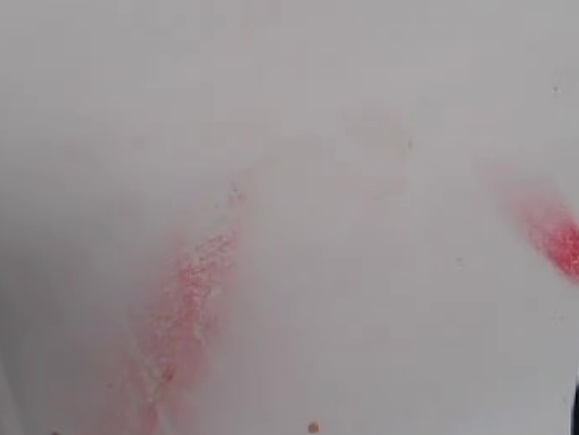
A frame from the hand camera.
**Question:** Distance of the surface at x=368, y=134 relative to the surface at x=356, y=139 in cm? Just the number.
**Answer:** 0.4

**Question:** Distance between the surface at x=149, y=418 and the surface at x=33, y=183 please
In cm, please. Just the number.
**Answer:** 7.0

**Question:** How far from the camera would you say the surface at x=368, y=134 is in cm? Just the number.
**Answer:** 24.3

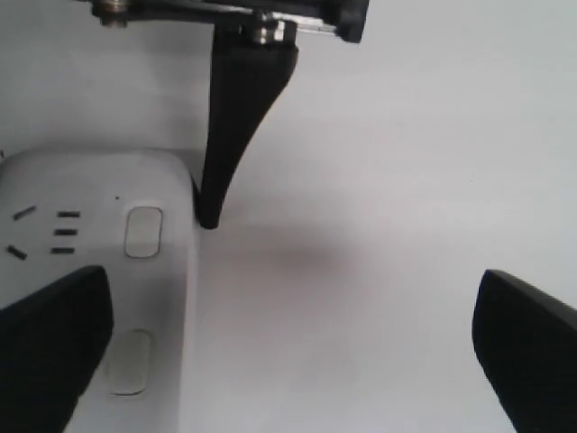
**Question:** Distance of the surface at x=486, y=174 relative to the surface at x=541, y=270 in cm? Just the number.
**Answer:** 4.6

**Question:** Distance between the surface at x=151, y=344 and the surface at x=215, y=343 please
In cm, please. Just the number.
**Answer:** 3.3

**Question:** How far from the camera would you say the surface at x=213, y=152 is in cm? Just the number.
**Answer:** 14.6

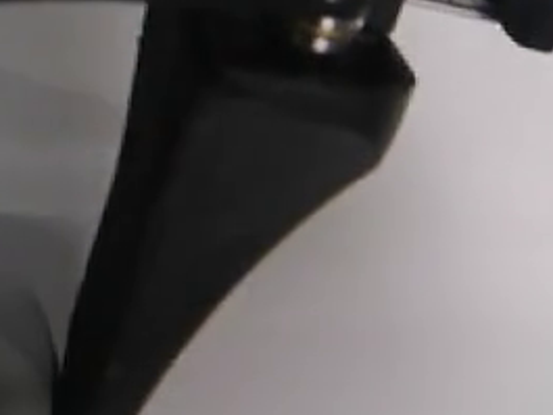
**Question:** Distance of the surface at x=122, y=376 relative to the surface at x=433, y=351 in cm? Just the number.
**Answer:** 6.6

**Question:** Distance between the surface at x=522, y=67 and the surface at x=499, y=15 please
In cm, please. Just the number.
**Answer:** 7.7

**Question:** How far from the camera would you say the surface at x=522, y=67 is in cm? Just the number.
**Answer:** 19.8

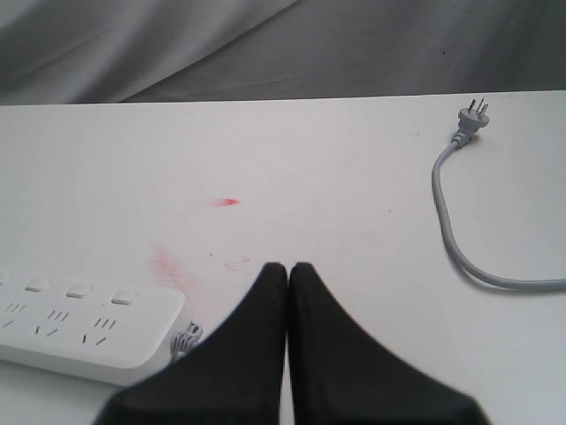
**Question:** Distance of the surface at x=24, y=380 relative to the surface at x=137, y=258 in cm? Just the number.
**Answer:** 13.3

**Question:** Distance between the surface at x=163, y=15 and the surface at x=85, y=158 please
In cm, please. Just the number.
**Answer:** 73.8

**Question:** How far from the camera would you say the surface at x=85, y=158 is in cm? Just the number.
**Answer:** 62.0

